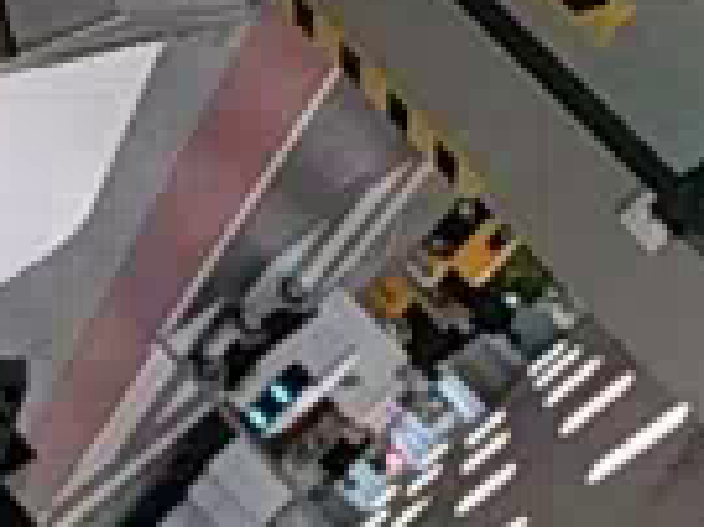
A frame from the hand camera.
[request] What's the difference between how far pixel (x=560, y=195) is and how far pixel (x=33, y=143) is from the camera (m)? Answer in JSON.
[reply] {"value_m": 2.10}
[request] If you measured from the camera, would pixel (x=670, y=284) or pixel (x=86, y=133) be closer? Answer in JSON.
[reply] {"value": "pixel (x=86, y=133)"}
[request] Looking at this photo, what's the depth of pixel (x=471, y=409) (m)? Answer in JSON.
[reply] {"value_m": 11.45}
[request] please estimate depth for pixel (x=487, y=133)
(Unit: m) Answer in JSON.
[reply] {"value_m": 2.88}
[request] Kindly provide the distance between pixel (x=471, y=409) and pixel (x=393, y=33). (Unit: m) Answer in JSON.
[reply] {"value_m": 8.86}
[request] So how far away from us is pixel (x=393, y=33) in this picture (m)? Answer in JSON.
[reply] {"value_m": 2.89}
